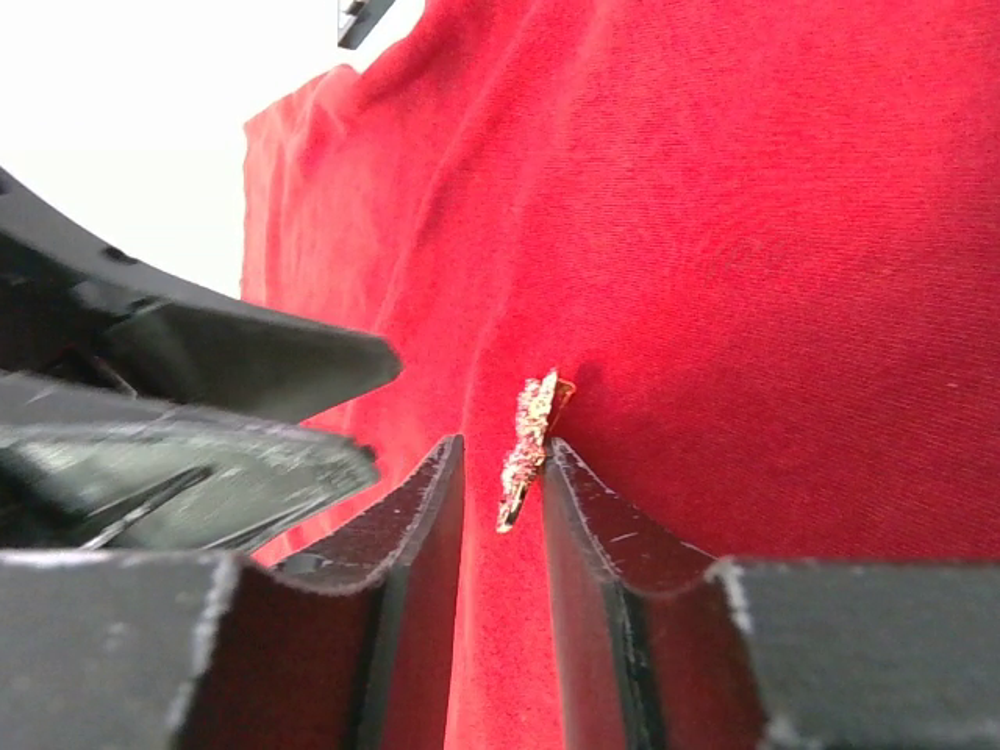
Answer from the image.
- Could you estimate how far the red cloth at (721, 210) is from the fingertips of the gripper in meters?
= 0.073
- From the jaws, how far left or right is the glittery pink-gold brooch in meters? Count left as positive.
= -0.010
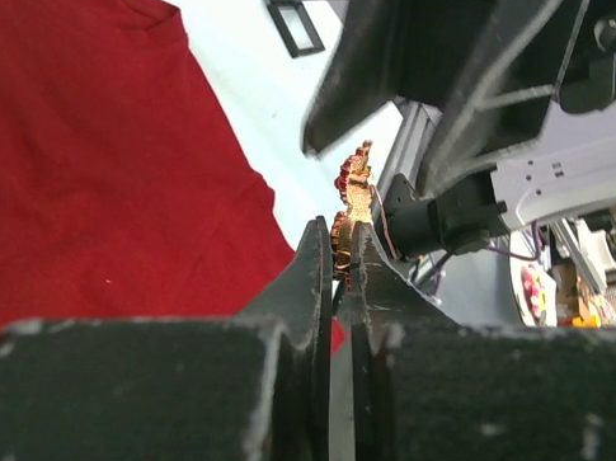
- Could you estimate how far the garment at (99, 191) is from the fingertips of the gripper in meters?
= 0.243
